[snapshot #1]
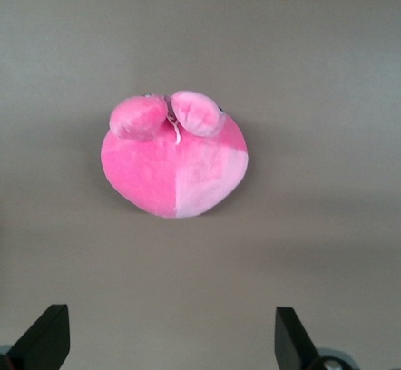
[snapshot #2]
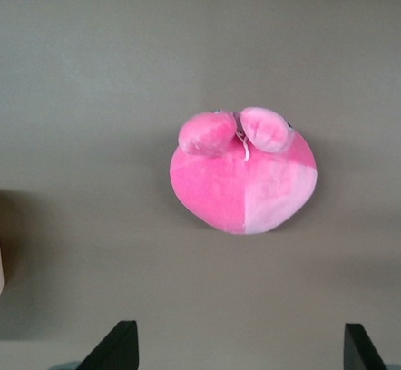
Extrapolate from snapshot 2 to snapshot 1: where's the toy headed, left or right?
left
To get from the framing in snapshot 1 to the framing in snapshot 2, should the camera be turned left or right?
left
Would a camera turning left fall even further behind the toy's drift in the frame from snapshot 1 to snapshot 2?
yes
